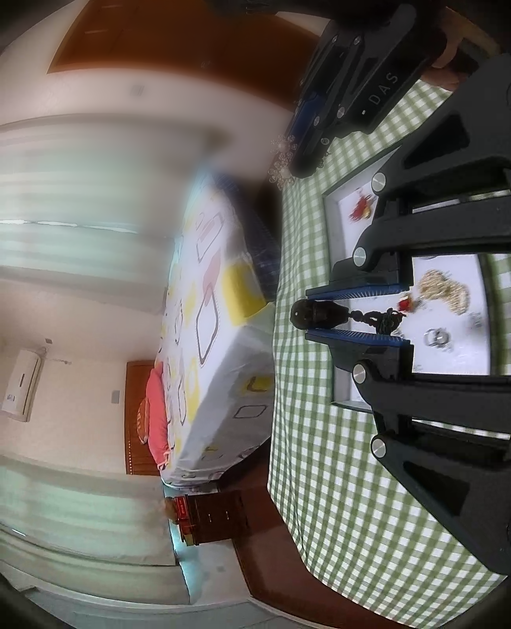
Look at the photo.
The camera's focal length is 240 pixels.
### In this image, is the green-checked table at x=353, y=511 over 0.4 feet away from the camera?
Yes.

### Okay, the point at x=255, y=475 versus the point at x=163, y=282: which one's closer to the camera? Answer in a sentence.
The nearer one is the point at x=255, y=475.

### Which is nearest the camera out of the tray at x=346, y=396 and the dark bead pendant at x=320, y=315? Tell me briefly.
Going with the dark bead pendant.

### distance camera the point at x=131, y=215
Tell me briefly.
4.9 feet or so.

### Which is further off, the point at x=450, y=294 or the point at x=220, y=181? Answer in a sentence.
That would be the point at x=220, y=181.

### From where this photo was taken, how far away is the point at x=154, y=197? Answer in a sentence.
The camera is 4.8 feet from the point at x=154, y=197.

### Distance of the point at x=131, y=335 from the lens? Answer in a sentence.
That's 7.8 feet.

